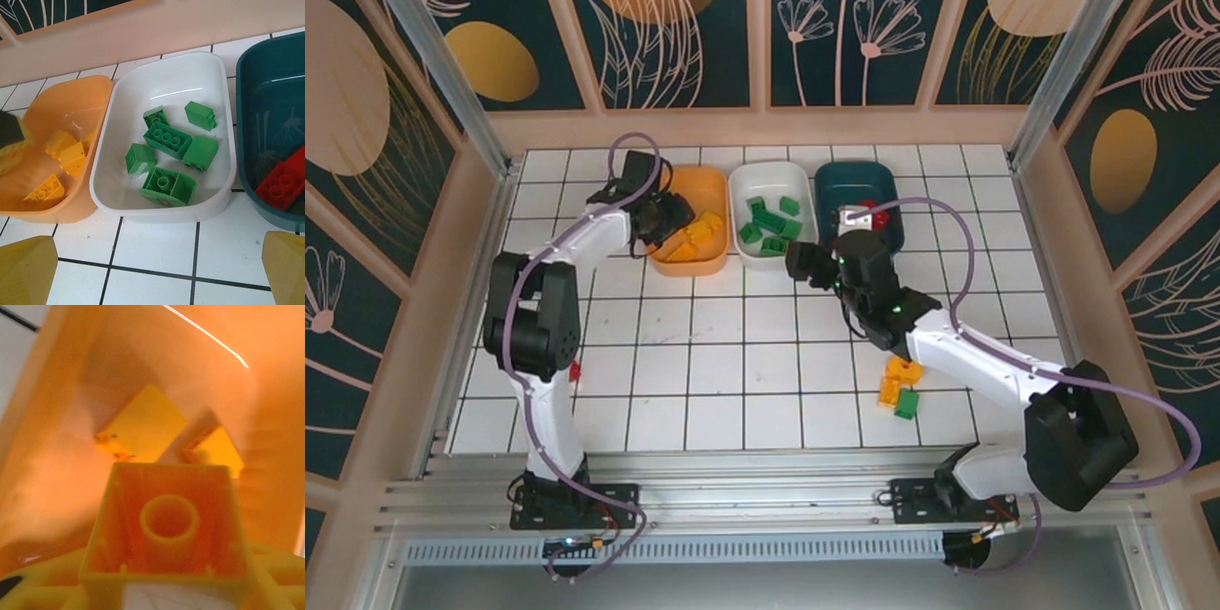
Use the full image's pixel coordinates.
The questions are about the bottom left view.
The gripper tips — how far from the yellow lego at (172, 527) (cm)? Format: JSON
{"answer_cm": 1.5}
